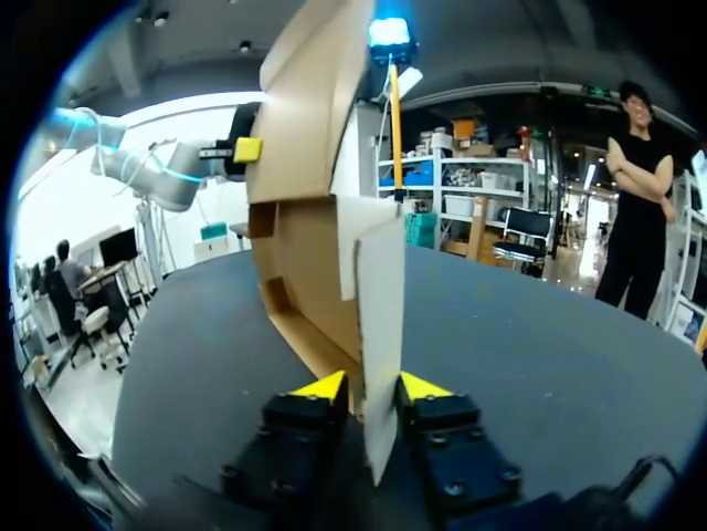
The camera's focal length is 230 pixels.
> Depth estimate for the spot at pixel <203, 335>, please.
9 inches
> Depth estimate for the spot at pixel <262, 238>, please.
11 inches
> Depth estimate for the spot at pixel <504, 211>, please.
88 inches
> Depth estimate for the spot at pixel <254, 397>, please.
6 inches
